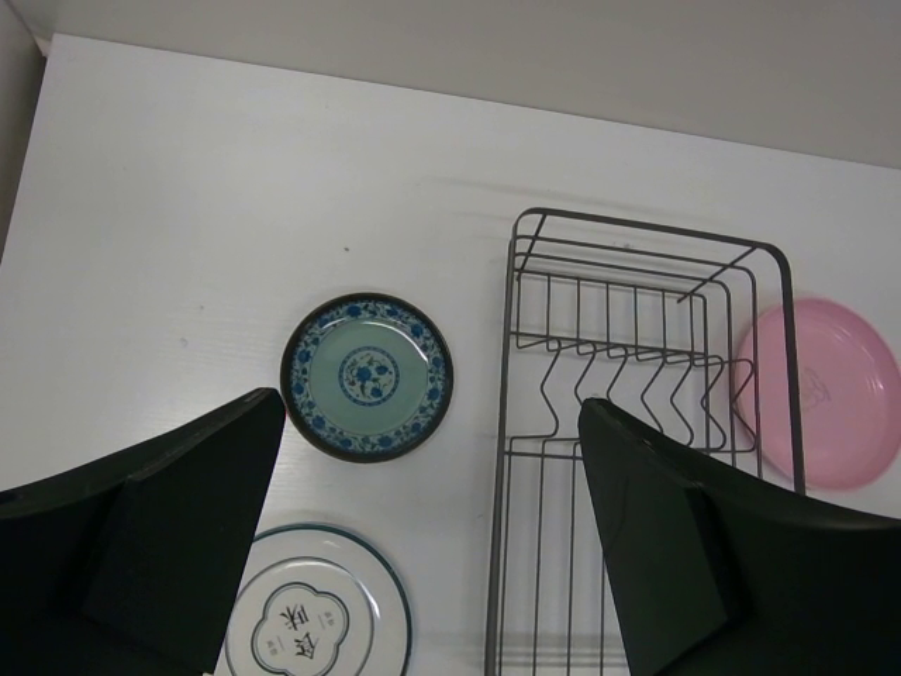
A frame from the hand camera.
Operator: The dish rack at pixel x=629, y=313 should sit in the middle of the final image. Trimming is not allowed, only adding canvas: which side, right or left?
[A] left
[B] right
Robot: B
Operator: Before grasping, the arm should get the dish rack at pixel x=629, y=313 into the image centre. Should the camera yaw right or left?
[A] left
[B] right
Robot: B
